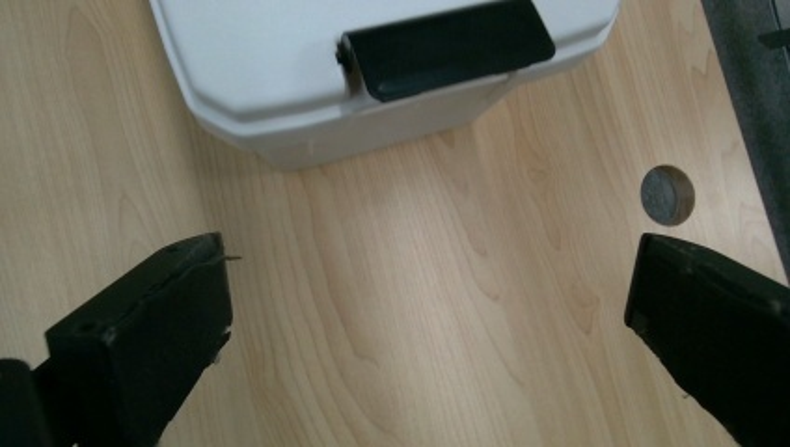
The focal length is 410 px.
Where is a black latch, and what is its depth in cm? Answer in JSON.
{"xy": [448, 45], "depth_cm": 13.8}
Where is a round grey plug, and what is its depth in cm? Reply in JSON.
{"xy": [667, 196], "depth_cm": 32.6}
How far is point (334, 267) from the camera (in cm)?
27.6
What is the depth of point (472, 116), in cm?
27.1
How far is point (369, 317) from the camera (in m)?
0.277
